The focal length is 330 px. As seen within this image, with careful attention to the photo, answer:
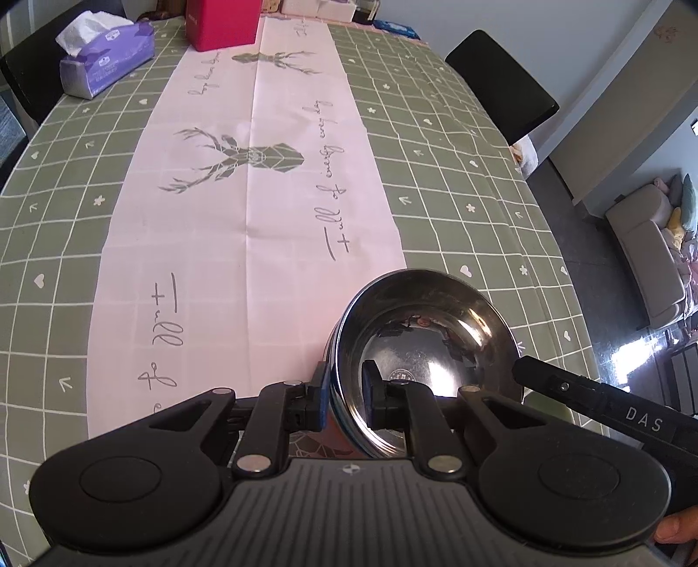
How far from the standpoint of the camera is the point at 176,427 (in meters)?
0.07

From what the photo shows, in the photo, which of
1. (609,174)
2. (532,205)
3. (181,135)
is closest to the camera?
(181,135)

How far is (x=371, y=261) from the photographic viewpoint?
0.31 metres

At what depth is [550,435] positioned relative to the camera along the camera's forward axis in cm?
6.1

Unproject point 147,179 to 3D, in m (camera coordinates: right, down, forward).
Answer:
(-0.212, -0.118, 0.278)

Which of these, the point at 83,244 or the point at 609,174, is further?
the point at 609,174

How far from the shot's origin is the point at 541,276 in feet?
1.25

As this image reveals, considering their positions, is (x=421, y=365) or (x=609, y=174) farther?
(x=609, y=174)

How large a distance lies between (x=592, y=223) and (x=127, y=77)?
9.107 feet

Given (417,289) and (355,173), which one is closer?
(417,289)

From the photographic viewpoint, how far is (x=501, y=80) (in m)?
0.55

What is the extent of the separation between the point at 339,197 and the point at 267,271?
0.12 m

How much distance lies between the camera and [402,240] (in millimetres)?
333

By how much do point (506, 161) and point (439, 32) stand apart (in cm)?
64.1

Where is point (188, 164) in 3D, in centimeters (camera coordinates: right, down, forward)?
(-17.4, -13.7, 30.0)

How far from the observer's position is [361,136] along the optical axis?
0.39m

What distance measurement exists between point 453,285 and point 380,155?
0.25 meters

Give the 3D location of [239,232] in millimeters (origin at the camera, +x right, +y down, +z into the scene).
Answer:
(-101, -54, 283)

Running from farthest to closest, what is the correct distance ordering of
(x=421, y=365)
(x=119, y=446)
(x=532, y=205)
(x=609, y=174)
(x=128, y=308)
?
(x=609, y=174) > (x=532, y=205) > (x=128, y=308) > (x=421, y=365) > (x=119, y=446)

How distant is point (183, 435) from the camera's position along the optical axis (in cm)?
6.4

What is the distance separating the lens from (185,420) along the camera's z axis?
77mm

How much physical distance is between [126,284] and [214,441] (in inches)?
8.93

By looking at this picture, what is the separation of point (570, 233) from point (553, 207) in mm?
210
